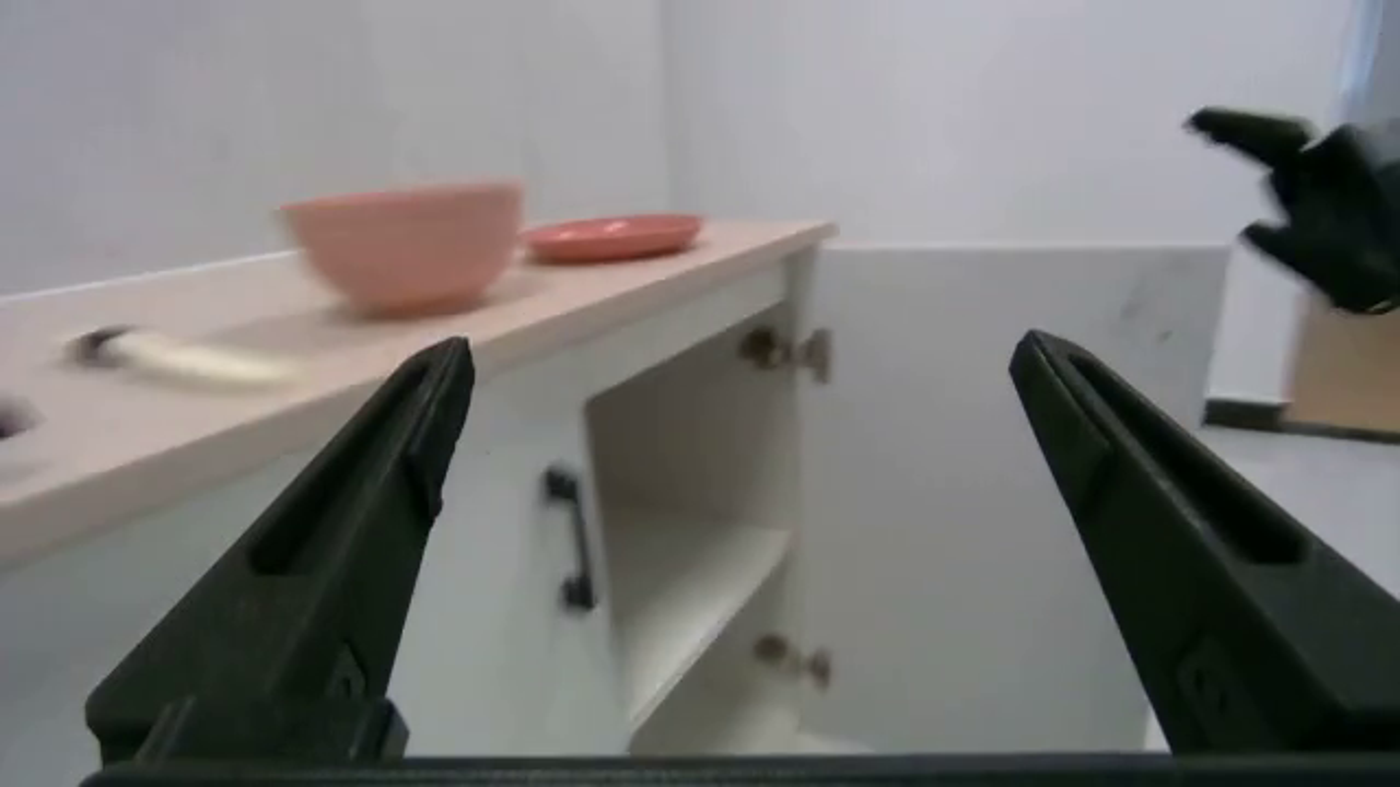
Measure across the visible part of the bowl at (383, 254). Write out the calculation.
True size ≈ 12.4 cm
Opposite edges: (309, 262), (514, 242)
Apparent size = sqrt((514 - 309)^2 + (262 - 242)^2) = 206 px
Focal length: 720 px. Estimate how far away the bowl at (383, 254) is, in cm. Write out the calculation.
Depth = focal length * true size / apparent size = 720 * 12.4 / 206 = 43.3 cm
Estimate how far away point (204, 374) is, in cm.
36.7
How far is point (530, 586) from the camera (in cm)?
48.0
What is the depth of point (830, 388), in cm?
81.7
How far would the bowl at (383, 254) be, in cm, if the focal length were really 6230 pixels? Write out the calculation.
Depth = focal length * true size / apparent size = 6230 * 12.4 / 206 = 375.0 cm
